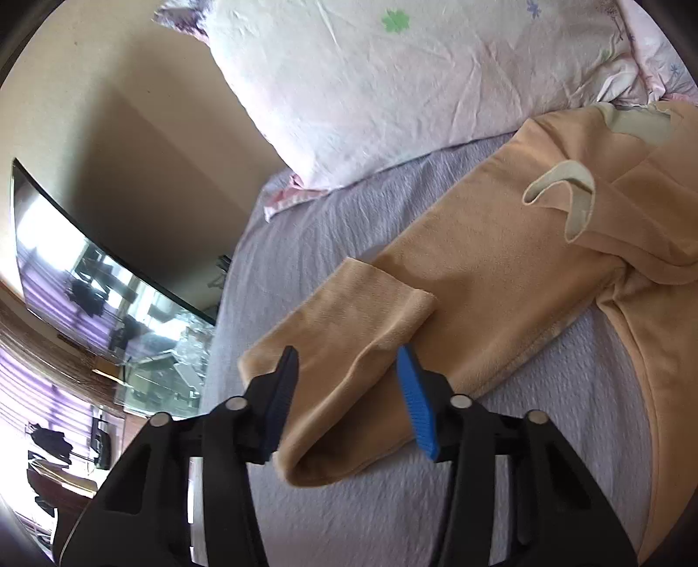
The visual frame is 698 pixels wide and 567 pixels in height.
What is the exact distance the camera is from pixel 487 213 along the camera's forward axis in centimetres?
16.5

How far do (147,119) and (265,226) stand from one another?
1.120ft

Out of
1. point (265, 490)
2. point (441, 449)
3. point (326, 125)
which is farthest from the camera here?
point (326, 125)

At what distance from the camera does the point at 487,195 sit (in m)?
0.172

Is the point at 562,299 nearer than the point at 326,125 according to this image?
Yes

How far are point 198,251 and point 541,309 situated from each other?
2.131 ft

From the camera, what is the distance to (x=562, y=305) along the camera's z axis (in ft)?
0.345

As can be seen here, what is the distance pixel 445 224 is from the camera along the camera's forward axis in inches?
7.15

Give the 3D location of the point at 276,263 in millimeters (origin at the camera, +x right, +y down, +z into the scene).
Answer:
(-72, -21, 266)

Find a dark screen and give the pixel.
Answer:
[87,279]

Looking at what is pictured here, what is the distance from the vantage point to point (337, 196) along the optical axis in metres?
0.273

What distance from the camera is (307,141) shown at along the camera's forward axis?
23.9 cm

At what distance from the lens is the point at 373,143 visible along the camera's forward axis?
0.226 metres

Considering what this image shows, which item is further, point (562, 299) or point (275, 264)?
point (275, 264)

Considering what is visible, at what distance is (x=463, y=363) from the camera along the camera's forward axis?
0.125 m

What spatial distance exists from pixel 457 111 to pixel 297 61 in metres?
0.147

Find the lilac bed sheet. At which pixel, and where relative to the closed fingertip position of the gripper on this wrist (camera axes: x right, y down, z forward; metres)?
[305,227], offset (-0.044, -0.093, 0.141)

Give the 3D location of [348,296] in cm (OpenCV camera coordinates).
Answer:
(0.0, 0.9, 19.0)

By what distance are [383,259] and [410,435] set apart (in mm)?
120
